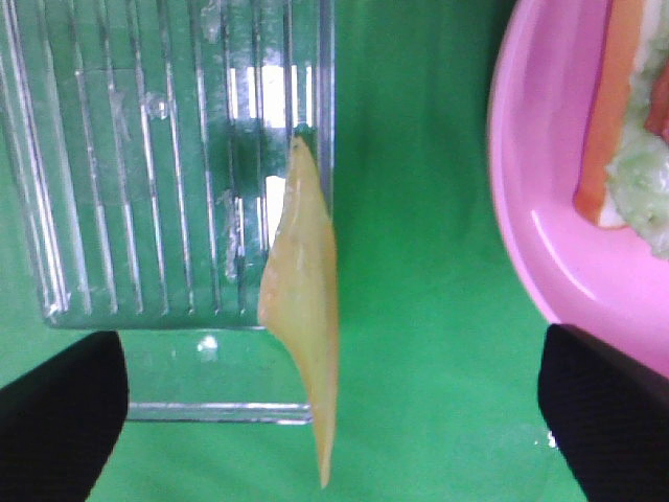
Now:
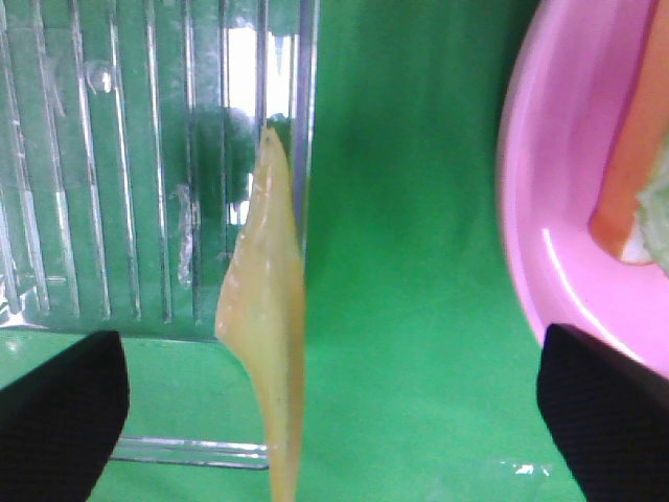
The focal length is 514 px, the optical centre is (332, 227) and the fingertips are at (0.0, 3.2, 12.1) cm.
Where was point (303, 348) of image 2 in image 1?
[337, 326]
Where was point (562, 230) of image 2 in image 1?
[550, 209]
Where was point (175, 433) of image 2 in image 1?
[230, 400]
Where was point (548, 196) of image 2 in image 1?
[535, 180]
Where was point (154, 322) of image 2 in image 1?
[205, 313]
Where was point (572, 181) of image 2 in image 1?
[554, 165]
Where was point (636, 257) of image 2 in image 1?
[611, 222]
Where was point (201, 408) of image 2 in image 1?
[250, 380]
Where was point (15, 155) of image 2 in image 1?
[89, 176]
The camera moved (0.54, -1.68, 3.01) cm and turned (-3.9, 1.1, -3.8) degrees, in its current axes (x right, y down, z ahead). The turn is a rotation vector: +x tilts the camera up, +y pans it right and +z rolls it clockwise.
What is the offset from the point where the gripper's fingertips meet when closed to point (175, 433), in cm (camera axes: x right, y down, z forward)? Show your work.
In image 1: (230, 400)
Lens distortion: small
With the camera's turn undone = (230, 400) rotated by (3.9, -1.1, 3.8) degrees = (212, 355)
Disparity in y = 355 − 433 = -78 px
Pixels from centre = 355 − 227 = 128 px
Depth = (focal length × move down − pixels from centre × move ahead) ÷ disparity = (514 × (-1.68) − 128 × 3.01) ÷ (-78) = (-863.52 − 385.28) ÷ (-78) = -1248.8 ÷ (-78) = 16.0 cm
Right of the camera = (x − centre x) × depth ÷ focal length = (175 − 332) × 16.0 ÷ 514 = -4.9 cm
Down from the camera = (y − centre y) × depth ÷ focal length = (433 − 227) × 16.0 ÷ 514 = 6.4 cm
From the fingertips = (right, down, depth) − fingertips = (-4.9, 6.4, 16.0) − (0.0, 3.2, 12.1) = (-4.9, 3.2, 3.9) cm
Would closing now pinch that exact spot? no
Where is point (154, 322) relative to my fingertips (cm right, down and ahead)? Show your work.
In image 1: (205, 313)
Lens distortion: small
With the camera's turn undone = (205, 313) rotated by (3.9, -1.1, 3.8) degrees = (191, 269)
Disparity in y = 269 − 322 = -53 px
Pixels from centre = 269 − 227 = 42 px
Depth = (focal length × move down − pixels from centre × move ahead) ÷ disparity = (514 × (-1.68) − 42 × 3.01) ÷ (-53) = (-863.52 − 126.42) ÷ (-53) = -989.94 ÷ (-53) = 18.7 cm
Right of the camera = (x − centre x) × depth ÷ focal length = (154 − 332) × 18.7 ÷ 514 = -6.5 cm
Down from the camera = (y − centre y) × depth ÷ focal length = (322 − 227) × 18.7 ÷ 514 = 3.5 cm
From the fingertips = (right, down, depth) − fingertips = (-6.5, 3.5, 18.7) − (0.0, 3.2, 12.1) = (-6.5, 0.3, 6.6) cm
Would closing now pinch that exact spot? no
